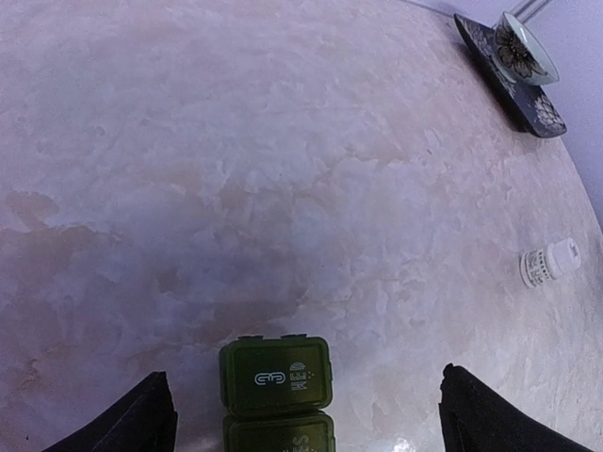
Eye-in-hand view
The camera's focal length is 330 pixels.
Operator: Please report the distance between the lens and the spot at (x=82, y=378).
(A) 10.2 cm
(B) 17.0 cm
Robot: (A)
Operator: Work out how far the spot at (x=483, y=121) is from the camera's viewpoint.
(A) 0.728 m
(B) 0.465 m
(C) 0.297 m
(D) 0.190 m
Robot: (C)
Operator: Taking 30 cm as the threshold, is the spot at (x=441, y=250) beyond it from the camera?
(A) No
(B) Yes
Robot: (A)
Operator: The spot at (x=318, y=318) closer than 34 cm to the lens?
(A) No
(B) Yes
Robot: (B)
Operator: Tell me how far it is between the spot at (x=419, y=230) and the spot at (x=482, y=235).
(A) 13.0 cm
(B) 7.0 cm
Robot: (B)
